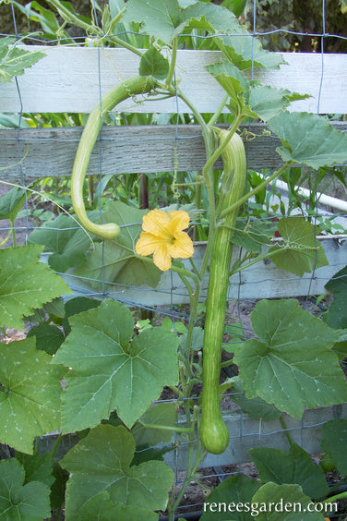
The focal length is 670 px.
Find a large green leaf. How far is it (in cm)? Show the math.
Location: (113, 367)
Edges: (63, 430), (158, 327)
Span in pixels = √((158 − 63)² + (430 − 327)²) = 140 px
True span ≈ 25.8 cm
Depth = focal length × true span ÷ span in pixels = 670 × 25.8 ÷ 140 = 123.5 cm
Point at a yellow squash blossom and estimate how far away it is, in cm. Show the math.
Location: (165, 237)
Edges: (161, 270), (169, 211)
Span in pixels = √((169 − 161)² + (270 − 211)²) = 60 px
True span ≈ 11.2 cm
Depth = focal length × true span ÷ span in pixels = 670 × 11.2 ÷ 60 = 125.1 cm
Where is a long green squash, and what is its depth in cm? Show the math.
Location: (220, 294)
Edges: (209, 449), (233, 136)
Span in pixels = √((233 − 209)² + (449 − 136)²) = 314 px
True span ≈ 63.2 cm
Depth = focal length × true span ÷ span in pixels = 670 × 63.2 ÷ 314 = 134.9 cm
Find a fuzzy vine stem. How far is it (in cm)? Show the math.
Location: (256, 189)
Edges: (221, 216), (293, 161)
Span in pixels = √((293 − 221)² + (216 − 161)²) = 91 px
True span ≈ 18.0 cm
Depth = focal length × true span ÷ span in pixels = 670 × 18.0 ÷ 91 = 132.5 cm
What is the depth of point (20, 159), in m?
1.317
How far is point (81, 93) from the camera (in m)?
1.328
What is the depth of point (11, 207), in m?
1.412
